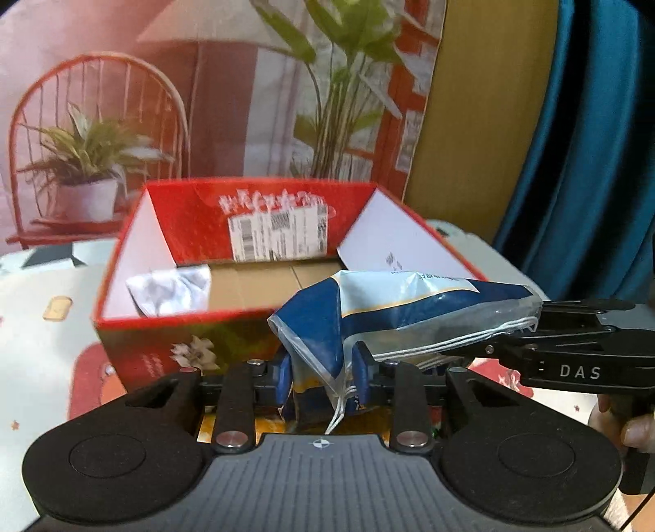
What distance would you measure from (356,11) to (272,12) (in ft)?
0.571

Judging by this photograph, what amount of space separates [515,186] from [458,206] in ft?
0.607

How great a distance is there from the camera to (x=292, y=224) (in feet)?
1.318

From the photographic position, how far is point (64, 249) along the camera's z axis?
387 mm

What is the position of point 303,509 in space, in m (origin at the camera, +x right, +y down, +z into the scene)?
(-0.003, 0.041, 0.041)

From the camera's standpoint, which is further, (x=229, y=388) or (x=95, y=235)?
(x=95, y=235)

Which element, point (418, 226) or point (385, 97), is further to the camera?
point (385, 97)

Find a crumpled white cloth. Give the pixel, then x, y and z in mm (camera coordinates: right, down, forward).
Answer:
[170,288], at (-111, 11, 207)

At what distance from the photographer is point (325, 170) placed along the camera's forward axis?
2.153 ft

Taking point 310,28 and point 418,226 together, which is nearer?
point 418,226

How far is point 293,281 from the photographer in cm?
39.9

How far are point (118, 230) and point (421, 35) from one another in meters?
0.804

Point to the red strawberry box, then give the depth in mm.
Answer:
(180, 323), 153 mm

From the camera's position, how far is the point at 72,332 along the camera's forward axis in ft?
0.839

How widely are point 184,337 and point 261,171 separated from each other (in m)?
0.521

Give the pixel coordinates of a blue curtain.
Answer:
(594, 163)

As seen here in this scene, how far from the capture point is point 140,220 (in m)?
0.264

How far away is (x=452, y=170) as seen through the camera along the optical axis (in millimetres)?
723

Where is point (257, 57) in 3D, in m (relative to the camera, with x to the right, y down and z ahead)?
(-0.119, -0.406, 0.463)

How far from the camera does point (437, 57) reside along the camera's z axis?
558 millimetres

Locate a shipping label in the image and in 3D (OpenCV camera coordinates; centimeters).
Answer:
(278, 237), at (-5.6, -4.7, 40.5)
